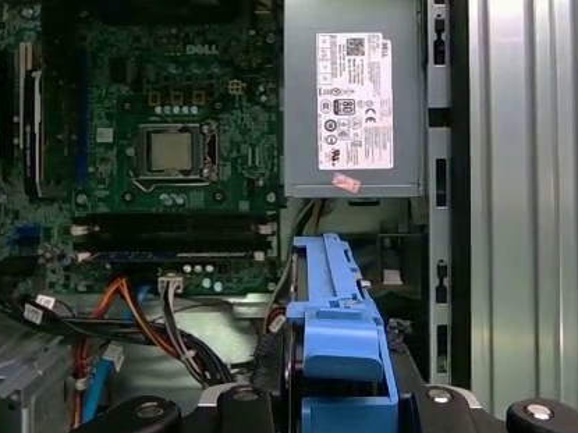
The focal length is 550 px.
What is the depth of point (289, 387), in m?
0.124
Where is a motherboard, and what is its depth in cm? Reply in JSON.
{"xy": [133, 141], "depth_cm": 45.2}
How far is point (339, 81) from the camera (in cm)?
31.2
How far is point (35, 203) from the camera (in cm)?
45.4
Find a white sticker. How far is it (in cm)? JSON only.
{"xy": [355, 98], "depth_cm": 31.2}
